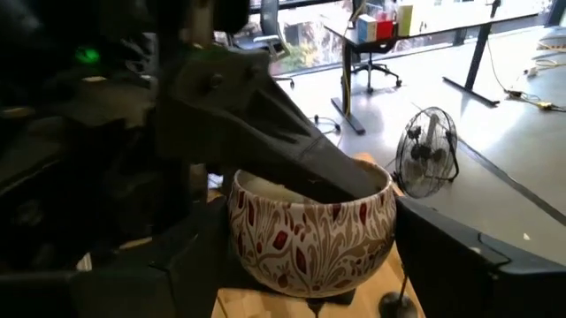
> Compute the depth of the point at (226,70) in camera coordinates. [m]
That's 0.094 metres.
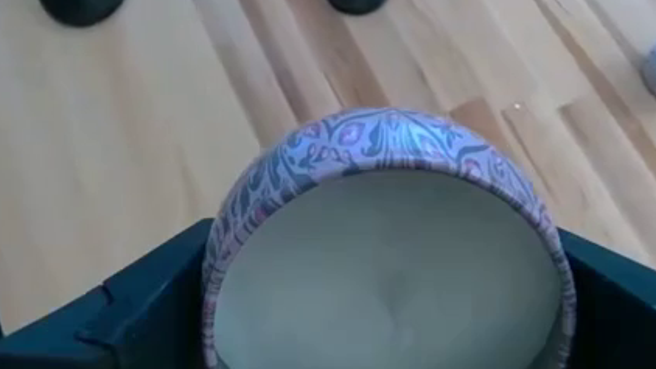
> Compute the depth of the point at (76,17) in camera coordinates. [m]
That's 0.359 metres.
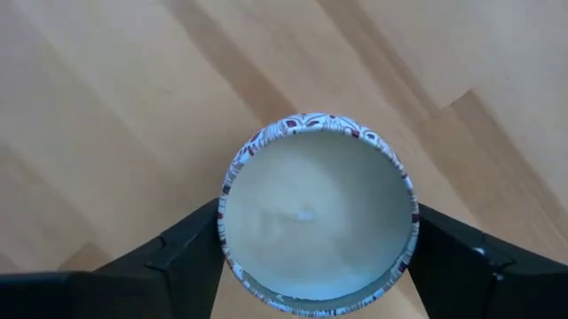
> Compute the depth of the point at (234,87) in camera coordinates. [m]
That's 0.111 metres.
